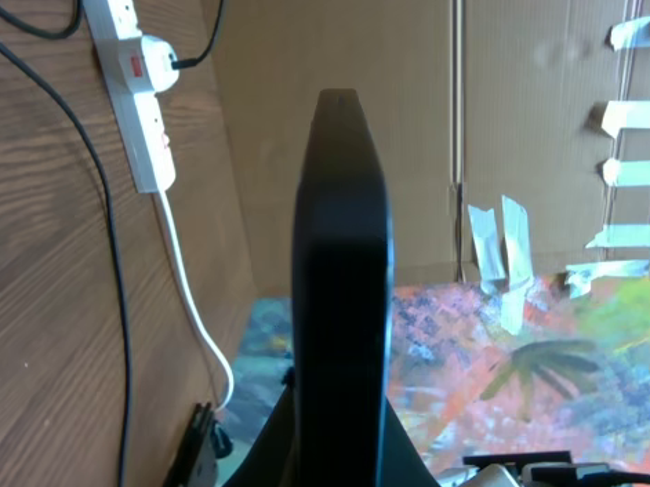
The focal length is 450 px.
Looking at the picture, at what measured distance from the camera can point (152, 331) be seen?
484mm

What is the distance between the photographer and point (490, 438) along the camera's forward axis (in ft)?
3.845

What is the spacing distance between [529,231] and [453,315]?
0.826 feet

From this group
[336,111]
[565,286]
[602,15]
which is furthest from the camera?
[565,286]

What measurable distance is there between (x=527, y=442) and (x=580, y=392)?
194 mm

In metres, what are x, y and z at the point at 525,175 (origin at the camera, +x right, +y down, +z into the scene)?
(0.406, -0.137, 0.893)

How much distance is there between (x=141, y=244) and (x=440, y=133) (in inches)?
23.74

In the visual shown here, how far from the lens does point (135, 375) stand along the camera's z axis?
443 millimetres

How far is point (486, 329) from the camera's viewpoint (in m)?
1.039

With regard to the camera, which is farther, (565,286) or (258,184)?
(565,286)

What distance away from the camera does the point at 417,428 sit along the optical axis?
1.159 m

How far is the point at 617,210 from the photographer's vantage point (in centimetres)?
92.5

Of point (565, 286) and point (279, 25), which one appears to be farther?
point (565, 286)

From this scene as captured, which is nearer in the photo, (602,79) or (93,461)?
(93,461)

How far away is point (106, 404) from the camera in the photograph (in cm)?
39.0

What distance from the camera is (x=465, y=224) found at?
0.929 meters

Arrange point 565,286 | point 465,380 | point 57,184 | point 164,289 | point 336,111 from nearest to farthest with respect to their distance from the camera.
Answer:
point 336,111 < point 57,184 < point 164,289 < point 565,286 < point 465,380

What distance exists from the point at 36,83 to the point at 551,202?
0.897 metres

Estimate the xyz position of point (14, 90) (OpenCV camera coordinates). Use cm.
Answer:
(-21.5, -10.6, 31.6)

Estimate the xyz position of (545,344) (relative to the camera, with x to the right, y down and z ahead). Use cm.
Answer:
(53.2, 24.3, 105.8)

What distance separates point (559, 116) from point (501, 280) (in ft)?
1.190

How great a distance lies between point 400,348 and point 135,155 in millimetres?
779

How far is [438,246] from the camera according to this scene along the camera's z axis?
947 mm
